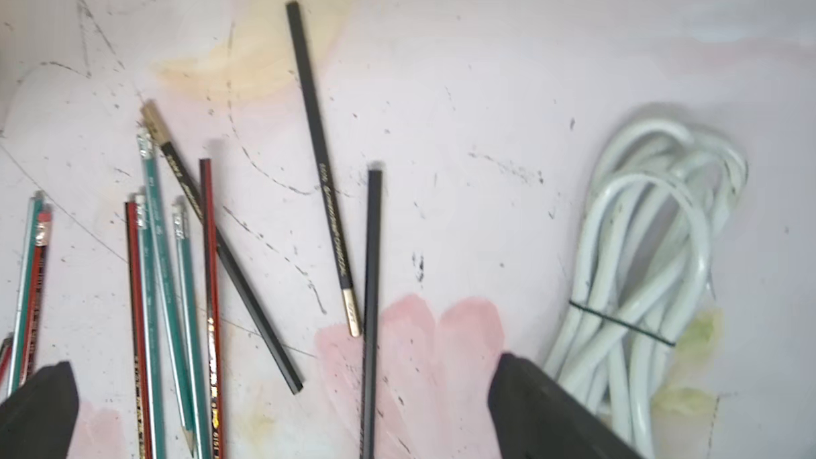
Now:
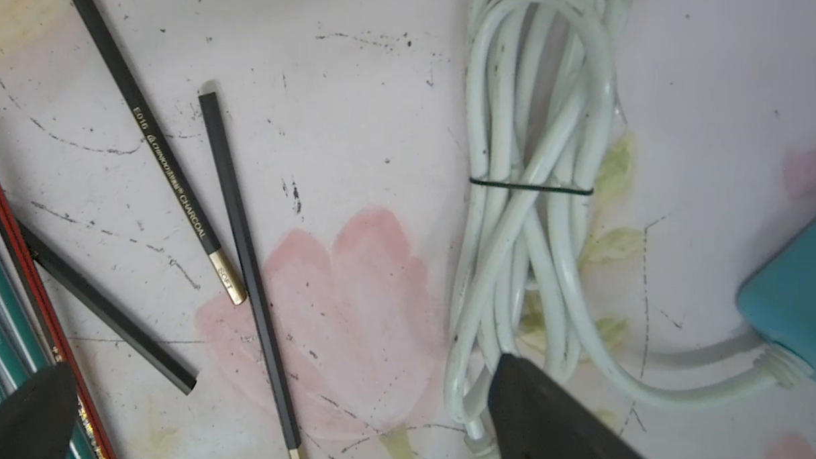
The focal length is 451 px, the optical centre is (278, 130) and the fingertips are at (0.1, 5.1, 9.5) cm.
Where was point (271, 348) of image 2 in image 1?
[370, 384]
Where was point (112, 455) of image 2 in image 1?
[221, 420]
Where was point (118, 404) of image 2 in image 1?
[235, 383]
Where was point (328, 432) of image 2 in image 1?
out of view
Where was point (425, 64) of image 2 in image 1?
[550, 200]
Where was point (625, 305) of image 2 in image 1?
out of view
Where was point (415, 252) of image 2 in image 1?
[507, 345]
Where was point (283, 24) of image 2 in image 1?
[445, 137]
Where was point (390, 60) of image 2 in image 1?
[523, 189]
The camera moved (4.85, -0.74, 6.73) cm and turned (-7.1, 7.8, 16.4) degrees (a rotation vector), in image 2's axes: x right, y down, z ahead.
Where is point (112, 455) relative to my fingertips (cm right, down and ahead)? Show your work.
In image 1: (221, 420)
Lens distortion: small
Without the rotation = (221, 420) rotated by (7.1, -7.8, -16.4) degrees = (237, 363)
Disparity in x = 237 - 112 = 125 px
Pixels from centre = 237 - 278 = -41 px
Depth = (focal length × move right - pixels from centre × move ahead) / disparity = (451 × 4.85 - (-41) × 6.73) / 125 = (2187.35 - (-275.93)) / 125 = 2463.28 / 125 = 19.7 cm
Right of the camera ≈ -7.3 cm
Down from the camera ≈ 13.2 cm
Offset = (right, down, depth) - fingertips = (-7.3, 13.2, 19.7) - (0.1, 5.1, 9.5) = (-7.4, 8.1, 10.2) cm
Is that point where the fingertips would close? no
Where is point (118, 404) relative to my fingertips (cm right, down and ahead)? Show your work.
In image 1: (235, 383)
Lens distortion: small
Without the rotation = (235, 383) rotated by (7.1, -7.8, -16.4) degrees = (240, 327)
Disparity in x = 240 - 118 = 122 px
Pixels from centre = 240 - 278 = -38 px
Depth = (focal length × move right - pixels from centre × move ahead) / disparity = (451 × 4.85 - (-38) × 6.73) / 122 = (2187.35 - (-255.74)) / 122 = 2443.09 / 122 = 20.0 cm
Right of the camera ≈ -7.1 cm
Down from the camera ≈ 11.3 cm
Offset = (right, down, depth) - fingertips = (-7.1, 11.3, 20.0) - (0.1, 5.1, 9.5) = (-7.2, 6.2, 10.5) cm
Is that point where the fingertips would close? no
